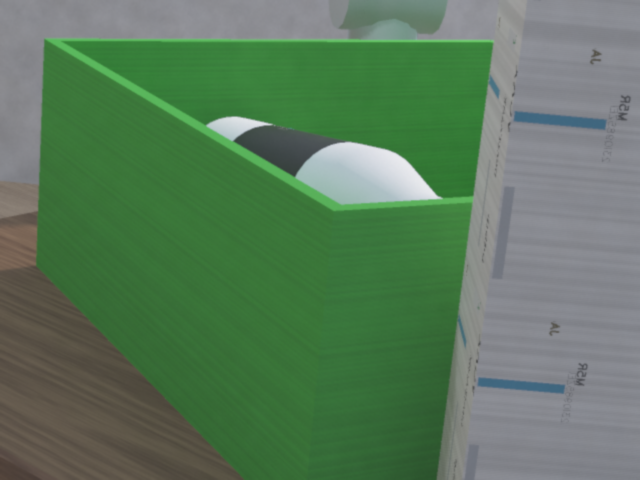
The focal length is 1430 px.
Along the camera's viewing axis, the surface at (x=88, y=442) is 55.7cm out.
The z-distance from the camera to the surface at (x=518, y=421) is 43.0cm.
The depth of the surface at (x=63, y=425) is 57.0cm.
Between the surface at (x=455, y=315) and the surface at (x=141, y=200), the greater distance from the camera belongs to the surface at (x=141, y=200).
